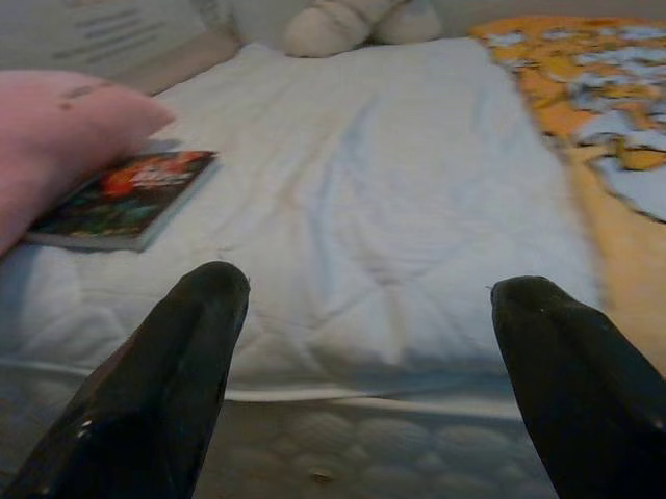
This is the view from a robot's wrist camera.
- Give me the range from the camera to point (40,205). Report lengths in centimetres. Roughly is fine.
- roughly 46 centimetres
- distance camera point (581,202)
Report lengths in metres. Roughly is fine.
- roughly 0.41 metres
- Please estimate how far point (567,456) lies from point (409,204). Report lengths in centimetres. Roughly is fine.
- roughly 38 centimetres
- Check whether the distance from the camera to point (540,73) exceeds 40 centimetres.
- yes
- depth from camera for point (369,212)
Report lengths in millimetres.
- roughly 438 millimetres
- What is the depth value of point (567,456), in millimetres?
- roughly 70 millimetres
